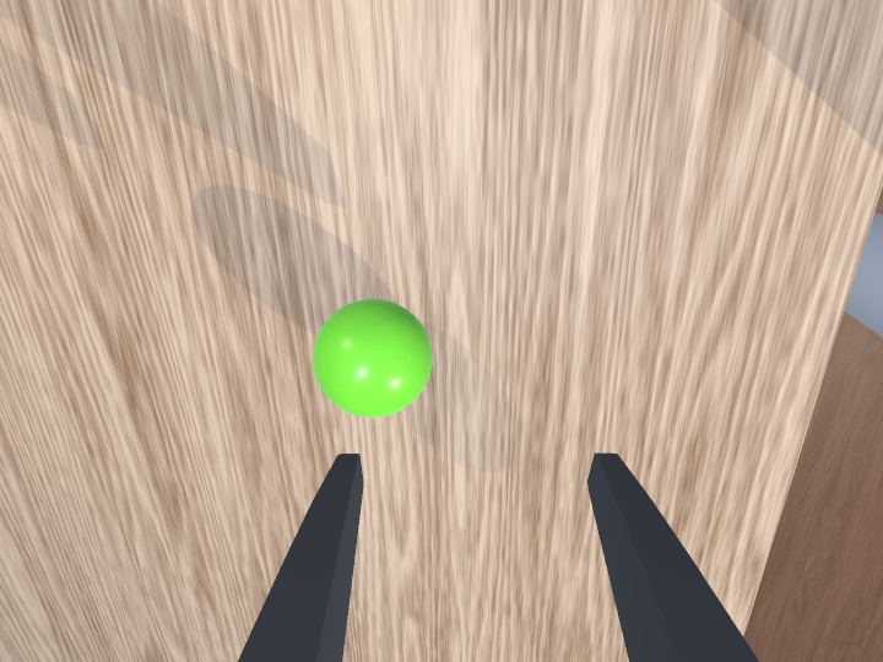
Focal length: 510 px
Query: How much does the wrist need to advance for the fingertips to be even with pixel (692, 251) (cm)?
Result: 6
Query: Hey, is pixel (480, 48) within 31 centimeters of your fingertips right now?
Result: Yes.
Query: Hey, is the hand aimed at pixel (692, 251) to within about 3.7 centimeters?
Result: No.
